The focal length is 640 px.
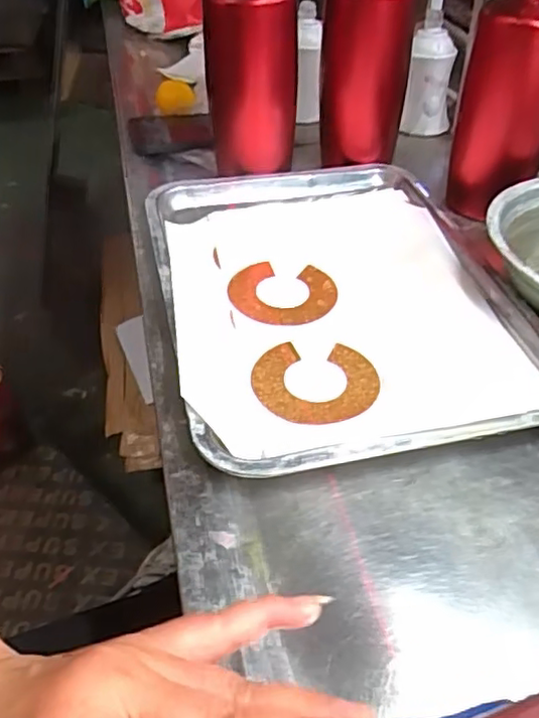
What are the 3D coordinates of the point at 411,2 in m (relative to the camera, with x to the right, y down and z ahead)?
(0.124, -0.310, 0.561)

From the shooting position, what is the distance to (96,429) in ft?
4.189

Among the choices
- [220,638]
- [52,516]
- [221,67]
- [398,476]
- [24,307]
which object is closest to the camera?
[220,638]

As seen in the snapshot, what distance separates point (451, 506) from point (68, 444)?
104.0 cm

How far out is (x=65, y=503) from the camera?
3.537ft

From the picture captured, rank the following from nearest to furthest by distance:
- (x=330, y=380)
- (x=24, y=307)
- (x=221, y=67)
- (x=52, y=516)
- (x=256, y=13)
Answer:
(x=330, y=380) → (x=256, y=13) → (x=221, y=67) → (x=52, y=516) → (x=24, y=307)

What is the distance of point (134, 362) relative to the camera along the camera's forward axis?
128.0 cm

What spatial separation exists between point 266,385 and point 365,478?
92 millimetres

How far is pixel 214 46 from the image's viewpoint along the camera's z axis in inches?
23.12

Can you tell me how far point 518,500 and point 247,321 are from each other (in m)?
0.222

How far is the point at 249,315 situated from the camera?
18.88 inches

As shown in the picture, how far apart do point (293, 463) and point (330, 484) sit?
31mm

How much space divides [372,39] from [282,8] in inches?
4.53

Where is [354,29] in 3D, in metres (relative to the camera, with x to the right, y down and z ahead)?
(0.077, -0.299, 0.587)

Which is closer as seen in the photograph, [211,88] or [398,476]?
[398,476]

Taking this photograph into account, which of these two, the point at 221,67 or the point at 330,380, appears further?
the point at 221,67

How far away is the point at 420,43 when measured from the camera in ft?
2.266

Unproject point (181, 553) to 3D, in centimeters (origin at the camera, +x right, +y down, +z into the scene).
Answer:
(-4.5, 10.1, 32.9)

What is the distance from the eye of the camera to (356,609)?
310 mm

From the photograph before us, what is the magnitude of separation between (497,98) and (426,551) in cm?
41.0

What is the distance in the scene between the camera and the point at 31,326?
161.6 cm

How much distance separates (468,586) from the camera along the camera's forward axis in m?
0.321

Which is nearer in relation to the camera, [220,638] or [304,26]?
[220,638]
